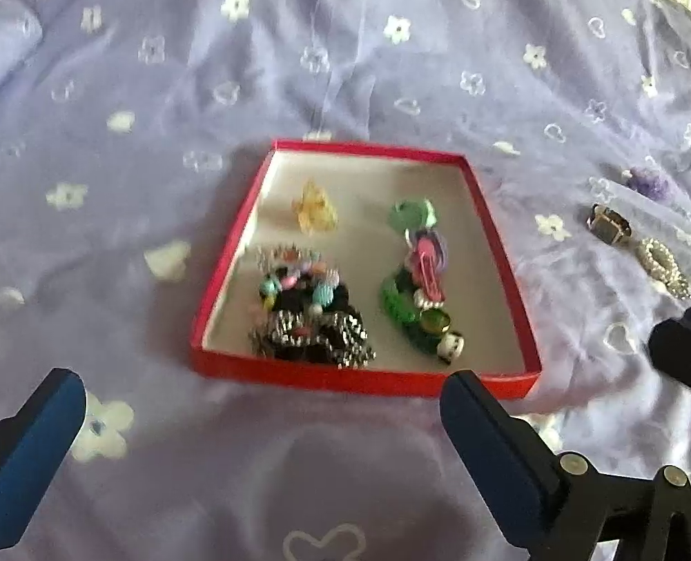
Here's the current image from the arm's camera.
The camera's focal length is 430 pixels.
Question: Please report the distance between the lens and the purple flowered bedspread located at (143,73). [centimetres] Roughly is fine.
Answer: 49

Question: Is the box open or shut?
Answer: Open, with no lid on

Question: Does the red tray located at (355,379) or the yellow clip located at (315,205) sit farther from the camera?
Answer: yellow clip

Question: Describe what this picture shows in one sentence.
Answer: A robot gripper is over a shallow red-edged box of small jewellery and hair accessories, set on a purple cloth patterned with flowers and hearts, with a few more trinkets lying to the right.

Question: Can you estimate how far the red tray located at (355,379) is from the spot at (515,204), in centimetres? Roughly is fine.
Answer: 30

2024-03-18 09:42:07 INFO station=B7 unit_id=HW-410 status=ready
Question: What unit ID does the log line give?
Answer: HW-410

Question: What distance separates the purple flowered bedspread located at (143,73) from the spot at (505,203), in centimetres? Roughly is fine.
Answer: 49

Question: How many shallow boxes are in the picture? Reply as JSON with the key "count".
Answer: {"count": 1}

